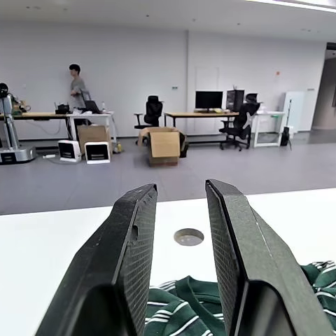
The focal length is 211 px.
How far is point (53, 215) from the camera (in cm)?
45.8
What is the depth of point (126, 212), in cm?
7.0
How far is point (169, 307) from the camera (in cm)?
23.0
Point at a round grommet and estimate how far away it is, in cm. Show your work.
Location: (188, 236)
Edge pixels: (173, 237), (204, 237)
Span in the image = 204 - 173 = 31 px
Physical span ≈ 5.7 cm
Distance from the camera = focal length × physical span / span in the image = 211 × 5.7 / 31 = 38.8 cm
